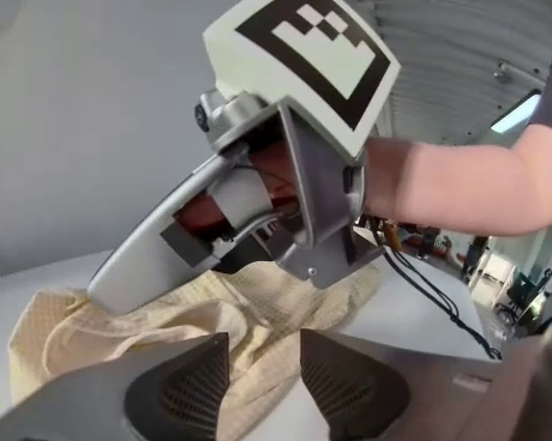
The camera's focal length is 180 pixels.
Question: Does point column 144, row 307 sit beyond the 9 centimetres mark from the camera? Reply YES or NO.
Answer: YES

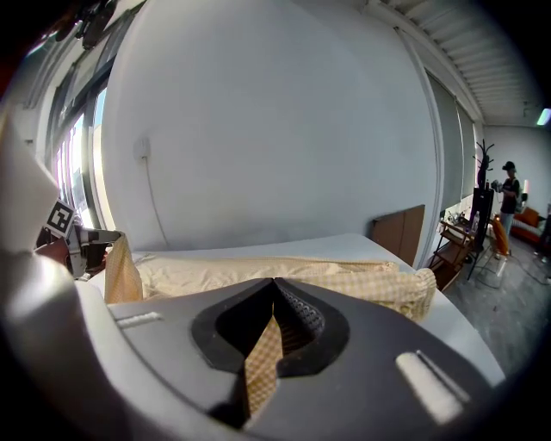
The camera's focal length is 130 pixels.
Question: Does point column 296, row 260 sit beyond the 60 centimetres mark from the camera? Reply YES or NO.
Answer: NO

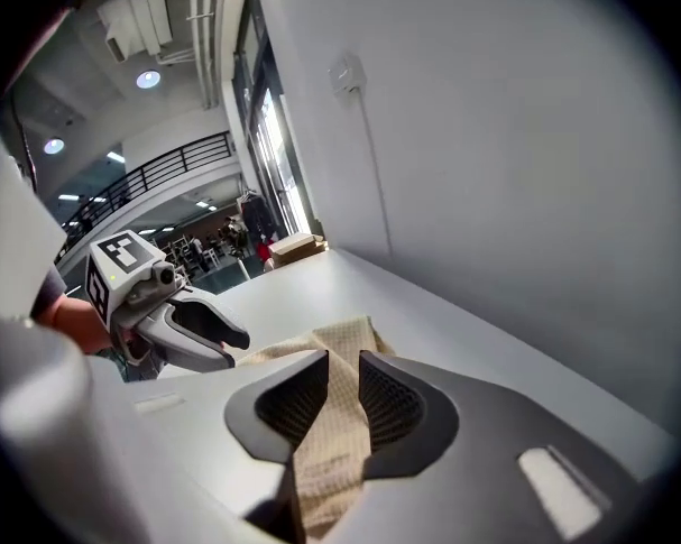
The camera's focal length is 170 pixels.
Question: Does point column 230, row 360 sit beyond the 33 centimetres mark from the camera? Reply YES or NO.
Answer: NO

